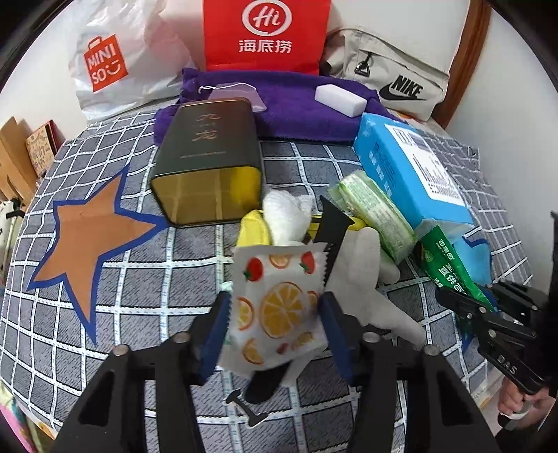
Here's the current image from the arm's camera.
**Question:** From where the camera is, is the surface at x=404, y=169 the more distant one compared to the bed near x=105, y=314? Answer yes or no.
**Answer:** yes

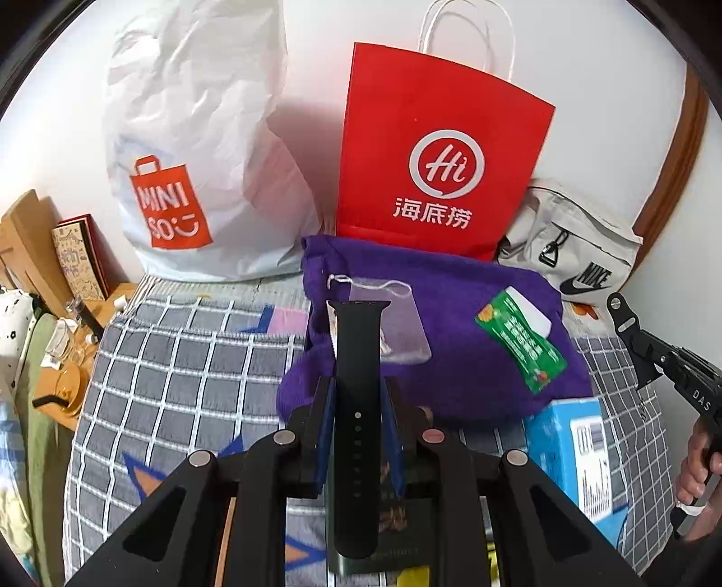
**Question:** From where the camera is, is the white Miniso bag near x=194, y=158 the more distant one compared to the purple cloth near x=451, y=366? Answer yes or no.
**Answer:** no

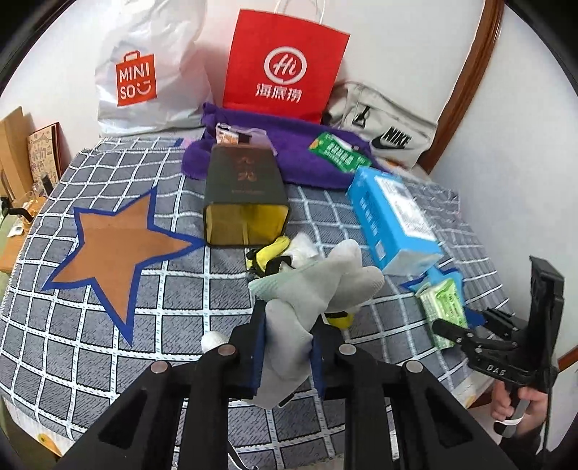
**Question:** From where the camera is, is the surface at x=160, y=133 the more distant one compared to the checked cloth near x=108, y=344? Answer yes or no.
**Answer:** yes

